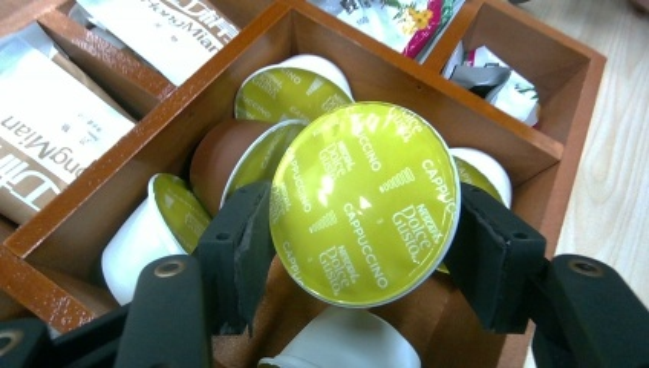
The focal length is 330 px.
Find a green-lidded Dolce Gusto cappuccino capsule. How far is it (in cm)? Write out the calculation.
Location: (366, 195)
Edges: (271, 204), (459, 204)
Size in the image = 459 − 271 = 188 px
Real size ≈ 4.3 cm
Distance from the camera = focal length × real size / size in the image = 330 × 4.3 / 188 = 7.5 cm
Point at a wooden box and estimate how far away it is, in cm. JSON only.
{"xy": [51, 249], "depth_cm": 8.8}
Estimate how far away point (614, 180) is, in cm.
18.3
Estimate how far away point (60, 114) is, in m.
0.113
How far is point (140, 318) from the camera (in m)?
0.050
